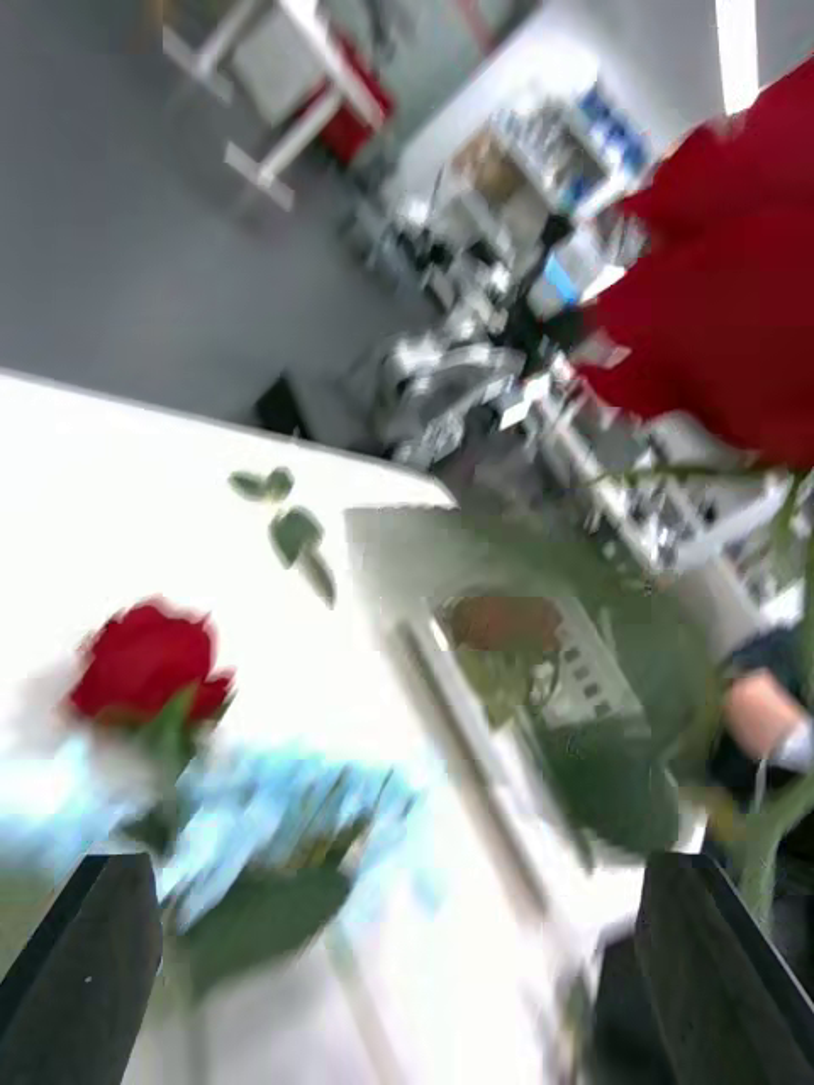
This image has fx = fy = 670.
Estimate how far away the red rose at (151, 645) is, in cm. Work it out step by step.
True size ≈ 6.4 cm
Opposite edges: (151, 600), (151, 717)
Size in pixels = 717 - 600 = 117 px
Depth = focal length × true size / size in pixels = 670 × 6.4 / 117 = 36.6 cm
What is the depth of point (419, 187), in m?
5.79
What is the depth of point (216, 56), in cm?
470.0
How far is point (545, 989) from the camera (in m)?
0.55
